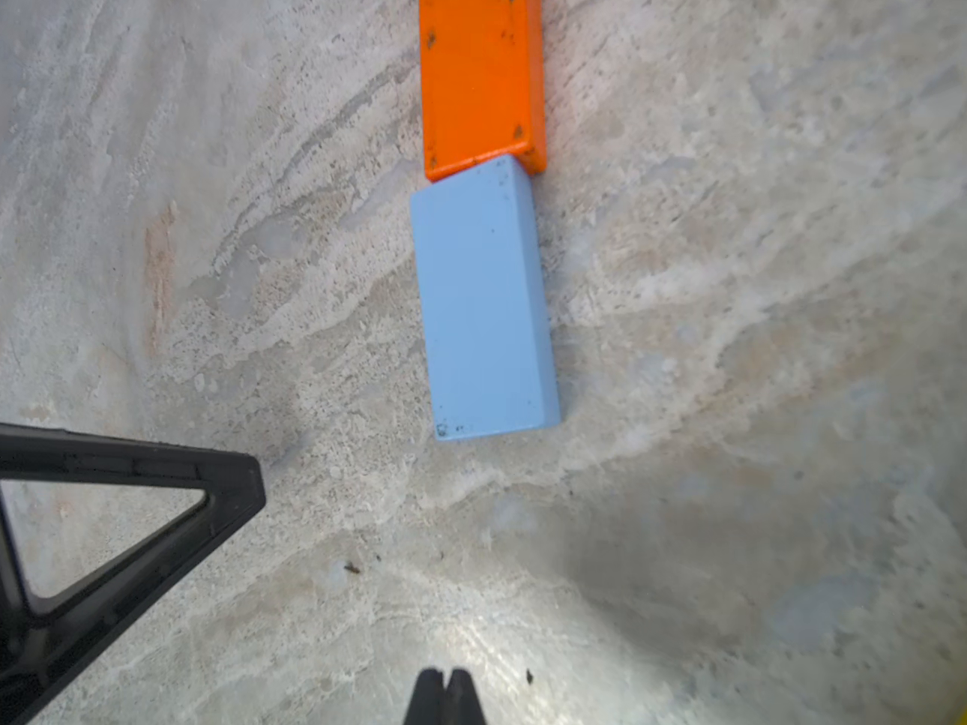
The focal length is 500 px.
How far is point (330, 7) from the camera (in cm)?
16.1
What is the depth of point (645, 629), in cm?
11.5
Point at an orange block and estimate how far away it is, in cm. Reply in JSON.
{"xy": [479, 0], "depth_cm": 12.1}
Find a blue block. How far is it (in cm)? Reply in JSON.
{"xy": [474, 221], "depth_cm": 12.1}
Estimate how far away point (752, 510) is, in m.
0.106
